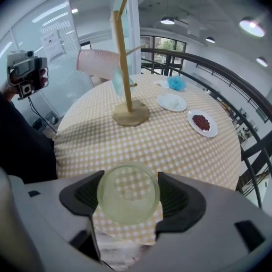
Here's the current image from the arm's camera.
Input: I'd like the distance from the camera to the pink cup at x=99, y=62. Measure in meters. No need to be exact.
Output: 0.13
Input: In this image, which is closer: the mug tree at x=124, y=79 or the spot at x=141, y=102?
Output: mug tree at x=124, y=79
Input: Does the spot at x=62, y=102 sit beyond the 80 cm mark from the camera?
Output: yes
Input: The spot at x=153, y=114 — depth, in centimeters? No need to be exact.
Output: 33
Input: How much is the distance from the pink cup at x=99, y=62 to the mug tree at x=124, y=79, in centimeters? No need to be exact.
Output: 10
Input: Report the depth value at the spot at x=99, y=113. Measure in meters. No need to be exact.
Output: 0.35
